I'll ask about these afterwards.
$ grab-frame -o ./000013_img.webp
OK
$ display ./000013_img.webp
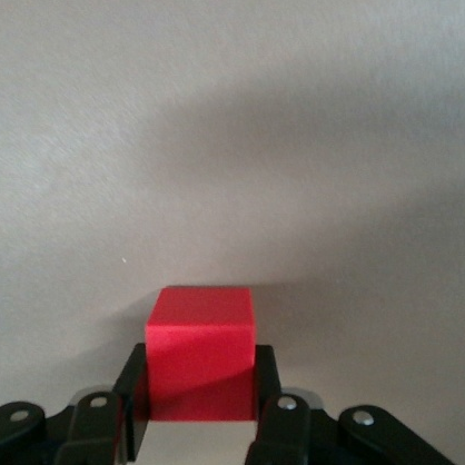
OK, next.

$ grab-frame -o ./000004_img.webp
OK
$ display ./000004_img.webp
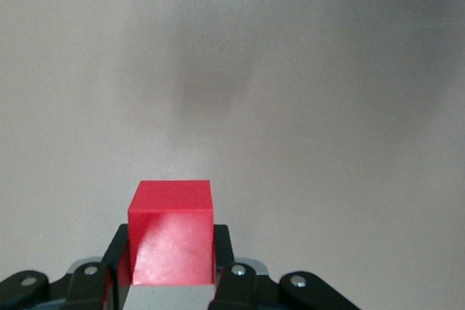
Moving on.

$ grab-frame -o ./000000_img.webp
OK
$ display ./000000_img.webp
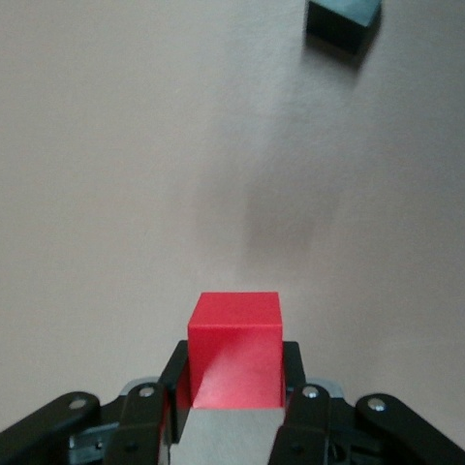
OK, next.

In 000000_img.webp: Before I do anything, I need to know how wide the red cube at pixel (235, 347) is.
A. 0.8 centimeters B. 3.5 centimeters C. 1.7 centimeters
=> B.
